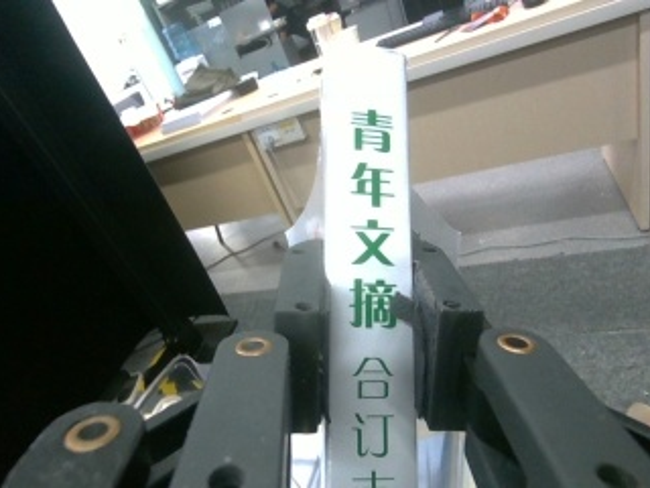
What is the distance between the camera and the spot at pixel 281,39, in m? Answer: 4.666 metres
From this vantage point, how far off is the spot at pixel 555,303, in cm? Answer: 131.2 centimetres
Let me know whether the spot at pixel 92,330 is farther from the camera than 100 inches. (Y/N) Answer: N
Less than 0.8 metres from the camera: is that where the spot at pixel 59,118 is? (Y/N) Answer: N
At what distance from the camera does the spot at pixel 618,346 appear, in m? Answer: 1.128 metres
